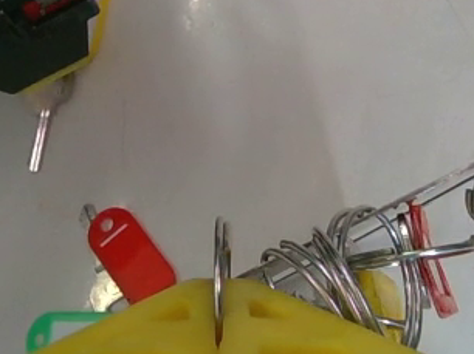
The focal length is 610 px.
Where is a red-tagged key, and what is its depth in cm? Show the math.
Location: (137, 265)
Opposite edges: (107, 268), (150, 239)
Size in pixels = sqrt((150 - 107)**2 + (268 - 239)**2) = 52 px
Real size ~ 2.3 cm
Distance from the camera = focal length * real size / size in pixels = 610 * 2.3 / 52 = 27.0 cm
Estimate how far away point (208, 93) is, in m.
0.27
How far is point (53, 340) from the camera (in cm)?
25.4
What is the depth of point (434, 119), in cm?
23.2
